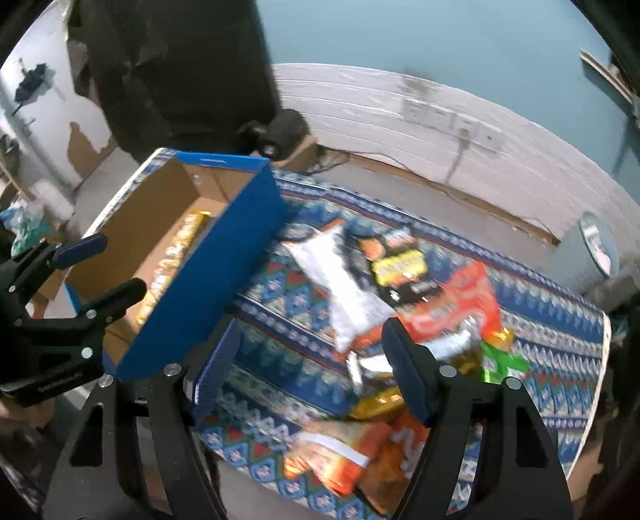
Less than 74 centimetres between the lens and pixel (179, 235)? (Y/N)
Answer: Y
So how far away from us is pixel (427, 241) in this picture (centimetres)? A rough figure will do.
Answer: I'd say 31 centimetres.
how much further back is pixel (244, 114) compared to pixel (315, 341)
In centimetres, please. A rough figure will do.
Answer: Around 49 centimetres deeper.
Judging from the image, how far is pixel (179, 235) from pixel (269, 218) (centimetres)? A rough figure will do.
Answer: Approximately 16 centimetres.
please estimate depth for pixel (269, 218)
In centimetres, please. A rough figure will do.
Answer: Approximately 33 centimetres.
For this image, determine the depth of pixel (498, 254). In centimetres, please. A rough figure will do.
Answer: Maybe 28 centimetres.
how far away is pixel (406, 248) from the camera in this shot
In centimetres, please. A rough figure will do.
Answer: 29 centimetres.
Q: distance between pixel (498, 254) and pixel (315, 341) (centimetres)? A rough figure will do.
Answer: approx 28 centimetres
